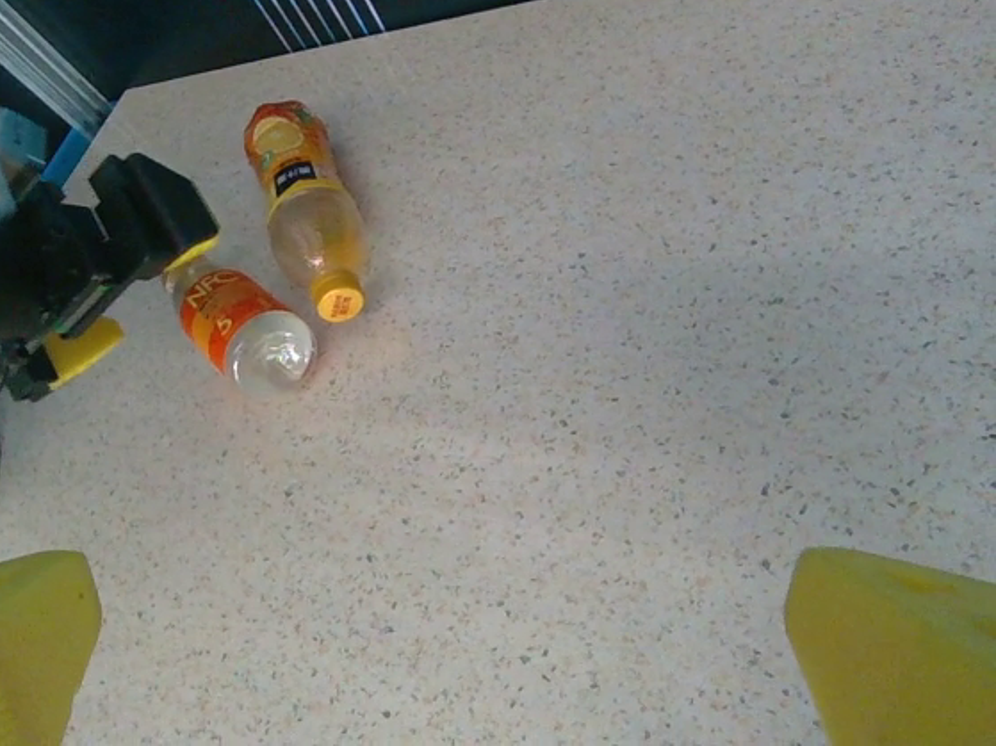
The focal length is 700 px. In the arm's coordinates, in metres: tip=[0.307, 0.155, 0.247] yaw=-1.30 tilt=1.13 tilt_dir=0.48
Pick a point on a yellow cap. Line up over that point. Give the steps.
Yellow cap: at (337, 292)
Spot straight below the gripper: (691, 741)
Offset right in the picture ≈ -0.147 m
Offset up in the picture ≈ 0.235 m
Picture right, in the arm's axes = (cos(yaw), sin(yaw)) = (cos(-1.30), sin(-1.30)) = (0.267, -0.964)
Picture up, in the arm's axes = (-sin(yaw), cos(yaw)) = (0.964, 0.267)
Move = offset right × picture right + offset up × picture up = -0.147 × (0.267, -0.964) + 0.235 × (0.964, 0.267) = (0.187, 0.204) m
Goal = tip + move = (0.307, 0.155) + (0.187, 0.204) = (0.494, 0.359) m
Distance to move = √(0.187² + 0.204²) = 0.277 m
Lined up before the move (within 0.02 m)? 0.277 ≥ 0.02, so no
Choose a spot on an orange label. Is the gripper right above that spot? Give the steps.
Orange label: at (225, 300)
Spot straight below the gripper: (691, 741)
Offset right in the picture ≈ -0.216 m
Offset up in the picture ≈ 0.239 m
Picture right, in the arm's axes = (cos(yaw), sin(yaw)) = (cos(-1.30), sin(-1.30)) = (0.267, -0.964)
Picture up, in the arm's axes = (-sin(yaw), cos(yaw)) = (0.964, 0.267)
Move = offset right × picture right + offset up × picture up = -0.216 × (0.267, -0.964) + 0.239 × (0.964, 0.267) = (0.173, 0.272) m
Goal = tip + move = (0.307, 0.155) + (0.173, 0.272) = (0.480, 0.427) m
Distance to move = √(0.173² + 0.272²) = 0.322 m
Lined up (within 0.02 m)? 0.322 ≥ 0.02, so no
